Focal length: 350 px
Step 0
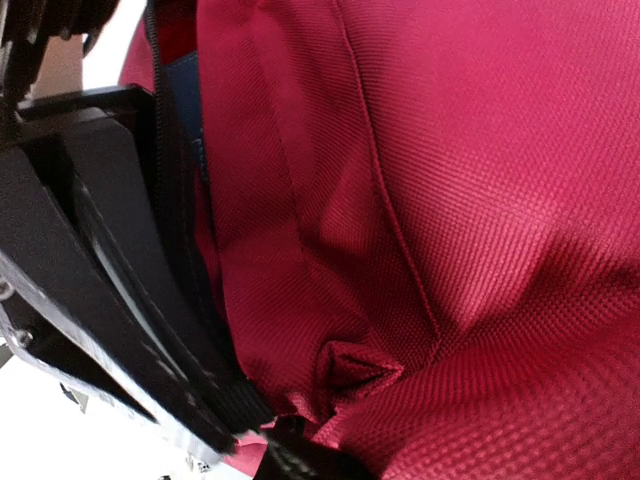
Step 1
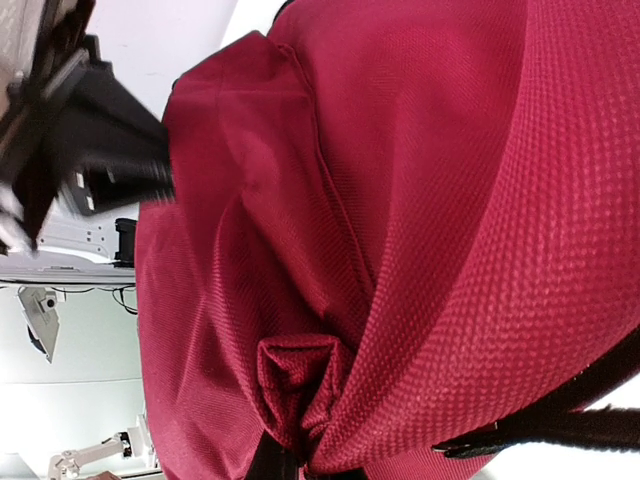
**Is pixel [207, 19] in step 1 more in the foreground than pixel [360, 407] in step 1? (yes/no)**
No

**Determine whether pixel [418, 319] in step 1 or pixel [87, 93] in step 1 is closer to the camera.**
I'd say pixel [418, 319] in step 1.

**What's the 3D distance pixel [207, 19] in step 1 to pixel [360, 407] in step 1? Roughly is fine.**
About 703 mm.

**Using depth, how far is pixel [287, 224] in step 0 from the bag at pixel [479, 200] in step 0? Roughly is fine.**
Best guess: 63 mm.

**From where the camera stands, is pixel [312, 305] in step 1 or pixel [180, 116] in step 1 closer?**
The nearer one is pixel [312, 305] in step 1.

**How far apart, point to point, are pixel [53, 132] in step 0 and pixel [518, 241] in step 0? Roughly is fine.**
That's roughly 107 mm.

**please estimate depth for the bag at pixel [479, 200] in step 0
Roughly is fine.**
It's 73 mm away.

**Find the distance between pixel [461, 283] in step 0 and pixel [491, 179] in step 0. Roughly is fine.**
~26 mm

